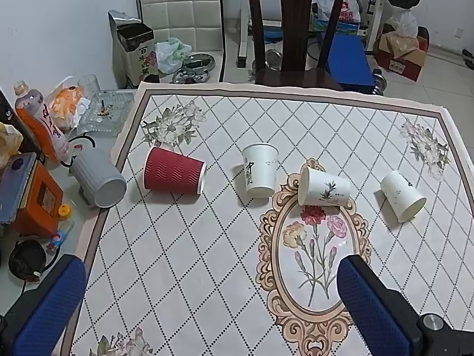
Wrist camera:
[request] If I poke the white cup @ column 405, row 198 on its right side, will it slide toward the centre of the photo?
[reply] yes
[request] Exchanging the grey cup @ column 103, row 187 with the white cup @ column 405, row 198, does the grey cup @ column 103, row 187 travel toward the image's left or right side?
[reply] right
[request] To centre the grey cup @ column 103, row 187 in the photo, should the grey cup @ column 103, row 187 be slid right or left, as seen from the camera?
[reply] right
